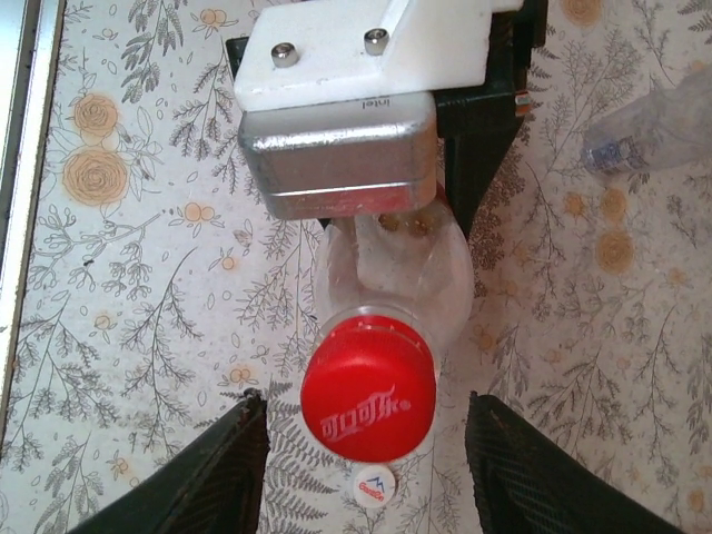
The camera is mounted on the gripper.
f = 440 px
To shift a zoomed-in viewing window from the bottle at (659, 132) over to the red cap at (369, 381), would the window move left or right?
Left

Would a coin placed midway between the bottle at (659, 132) and the red cap at (369, 381) be on the left of the red cap at (369, 381) in the photo?
No

If y counts upward from the bottom of the image, does min(y of the red cap at (369, 381), y of the bottle at (659, 132)) equal the y of the red cap at (369, 381)?
Yes

If someone said the bottle at (659, 132) is farther from the camera than the red cap at (369, 381), would they be wrong or right?
Right

